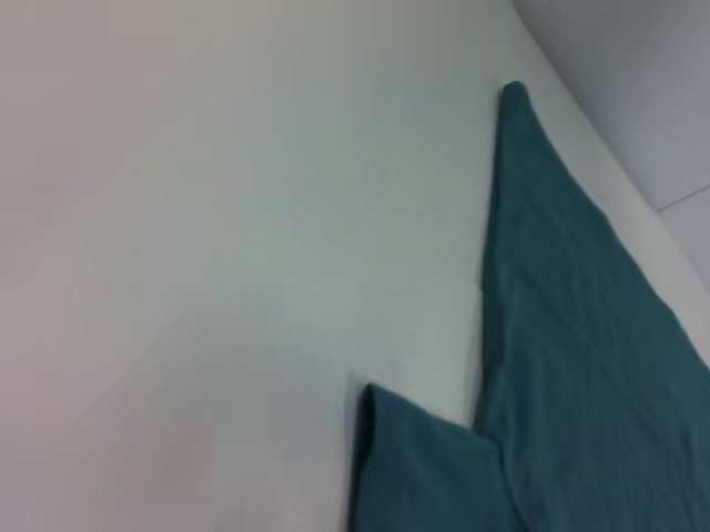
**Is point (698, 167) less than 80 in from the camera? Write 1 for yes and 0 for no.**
1

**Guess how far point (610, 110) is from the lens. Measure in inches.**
roughly 33.7 in

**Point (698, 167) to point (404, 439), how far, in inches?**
roughly 31.2 in

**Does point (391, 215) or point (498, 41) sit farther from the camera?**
point (498, 41)

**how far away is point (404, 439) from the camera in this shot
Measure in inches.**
roughly 10.1 in

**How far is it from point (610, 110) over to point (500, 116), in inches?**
roughly 14.1 in

